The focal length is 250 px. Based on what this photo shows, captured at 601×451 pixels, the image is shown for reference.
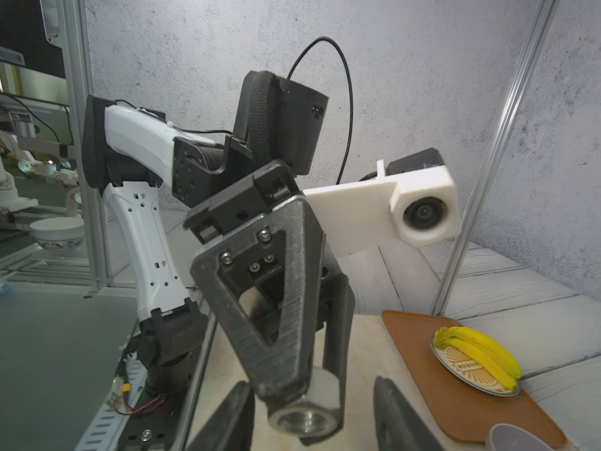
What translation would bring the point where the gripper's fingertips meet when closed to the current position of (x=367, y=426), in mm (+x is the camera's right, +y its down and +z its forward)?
(110, 265, 317)

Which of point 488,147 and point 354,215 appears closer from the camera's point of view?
point 354,215

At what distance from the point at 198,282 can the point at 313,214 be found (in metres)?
0.061

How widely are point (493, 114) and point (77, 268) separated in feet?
3.787

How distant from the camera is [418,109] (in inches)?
25.14

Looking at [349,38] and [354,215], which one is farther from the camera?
[349,38]

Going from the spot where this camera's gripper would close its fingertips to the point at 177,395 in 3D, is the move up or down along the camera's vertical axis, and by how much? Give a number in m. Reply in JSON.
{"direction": "down", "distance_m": 0.197}

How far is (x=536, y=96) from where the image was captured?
1.977ft

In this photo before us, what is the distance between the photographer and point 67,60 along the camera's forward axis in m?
0.523

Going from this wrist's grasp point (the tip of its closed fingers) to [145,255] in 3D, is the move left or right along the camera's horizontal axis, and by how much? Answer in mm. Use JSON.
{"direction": "left", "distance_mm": 227}

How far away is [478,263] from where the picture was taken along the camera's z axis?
70.5 cm

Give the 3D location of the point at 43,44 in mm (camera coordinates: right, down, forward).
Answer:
(-529, -348, 580)

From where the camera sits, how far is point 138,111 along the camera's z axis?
349mm

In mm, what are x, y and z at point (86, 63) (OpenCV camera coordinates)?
(-416, -295, 541)

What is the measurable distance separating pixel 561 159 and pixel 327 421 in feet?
2.535

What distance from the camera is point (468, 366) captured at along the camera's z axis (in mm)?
542

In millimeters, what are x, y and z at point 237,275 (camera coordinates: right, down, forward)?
(-31, 24, 126)

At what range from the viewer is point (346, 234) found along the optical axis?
0.481ft

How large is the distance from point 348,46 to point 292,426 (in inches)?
26.38

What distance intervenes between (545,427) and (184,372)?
2.223ft

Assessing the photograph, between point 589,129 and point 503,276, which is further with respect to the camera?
point 503,276

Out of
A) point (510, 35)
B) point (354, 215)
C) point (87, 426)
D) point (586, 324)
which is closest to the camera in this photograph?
point (354, 215)

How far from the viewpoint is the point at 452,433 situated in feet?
1.335

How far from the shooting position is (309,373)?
79 mm

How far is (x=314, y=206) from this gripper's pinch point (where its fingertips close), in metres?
0.082

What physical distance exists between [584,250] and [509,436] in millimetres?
387

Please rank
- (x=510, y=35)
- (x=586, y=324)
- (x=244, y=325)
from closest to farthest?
1. (x=244, y=325)
2. (x=586, y=324)
3. (x=510, y=35)
